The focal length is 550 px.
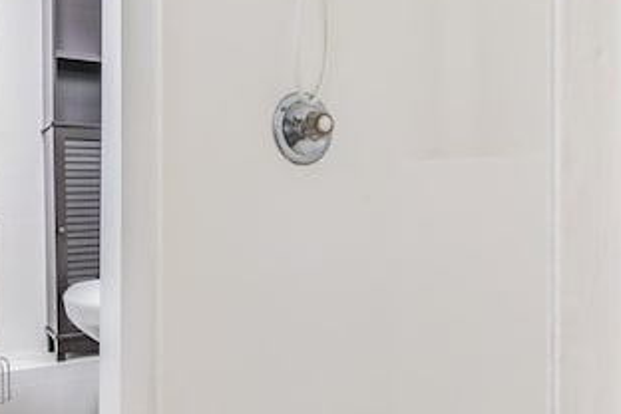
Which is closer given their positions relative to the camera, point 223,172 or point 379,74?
point 223,172

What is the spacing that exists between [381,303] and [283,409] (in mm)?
390

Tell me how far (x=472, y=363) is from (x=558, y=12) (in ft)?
4.09

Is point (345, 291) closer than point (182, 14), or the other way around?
point (182, 14)

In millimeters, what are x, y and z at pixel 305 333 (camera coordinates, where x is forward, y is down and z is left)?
(1321, 308, 20)

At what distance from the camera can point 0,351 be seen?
196cm

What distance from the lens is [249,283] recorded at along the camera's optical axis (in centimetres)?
123

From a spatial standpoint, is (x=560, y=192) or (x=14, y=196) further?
(x=14, y=196)

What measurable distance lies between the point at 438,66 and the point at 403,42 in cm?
13

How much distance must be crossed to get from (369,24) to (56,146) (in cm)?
121

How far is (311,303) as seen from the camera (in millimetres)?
1338

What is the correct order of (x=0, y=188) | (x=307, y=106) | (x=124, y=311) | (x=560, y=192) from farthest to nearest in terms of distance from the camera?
(x=0, y=188), (x=307, y=106), (x=124, y=311), (x=560, y=192)

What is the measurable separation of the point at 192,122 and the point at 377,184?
0.55 metres

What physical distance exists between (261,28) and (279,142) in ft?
0.84

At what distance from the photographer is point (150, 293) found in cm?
112

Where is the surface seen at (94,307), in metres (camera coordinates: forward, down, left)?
(1.54, 0.30, 0.65)

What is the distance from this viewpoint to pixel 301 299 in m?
1.32

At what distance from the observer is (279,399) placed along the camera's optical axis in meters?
1.27

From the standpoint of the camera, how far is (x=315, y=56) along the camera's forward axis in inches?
53.3

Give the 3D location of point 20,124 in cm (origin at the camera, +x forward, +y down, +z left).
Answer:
(205, -33, 115)

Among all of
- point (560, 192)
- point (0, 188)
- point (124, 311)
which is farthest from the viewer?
point (0, 188)

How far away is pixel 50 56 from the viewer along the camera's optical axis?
1.98m

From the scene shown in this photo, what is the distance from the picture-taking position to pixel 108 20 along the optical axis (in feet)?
3.87
